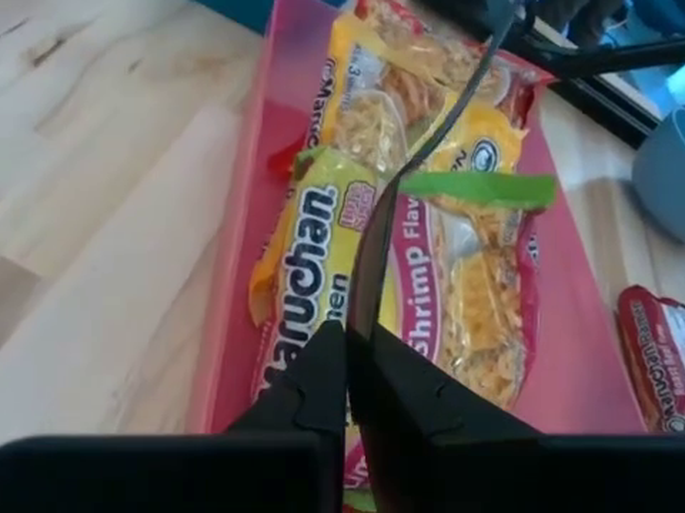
**How far is it from the point at [684, 247] over to the point at [443, 84]? I need it in centimetres. A rough figure will do.**
approximately 41 cm

**does the camera sit more than 8 cm from the point at [4, 270]**
yes

**Can you estimate how far the point at [189, 74] is from the point at [4, 270]? I need it in centimetres. A rough figure will do.**
approximately 16 cm

**Out of the point at [189, 74] and the point at [684, 247], which is closer in?**
the point at [189, 74]

**From the camera's point of view, is the point at [361, 486] or the point at [443, 84] farther away?**
the point at [443, 84]

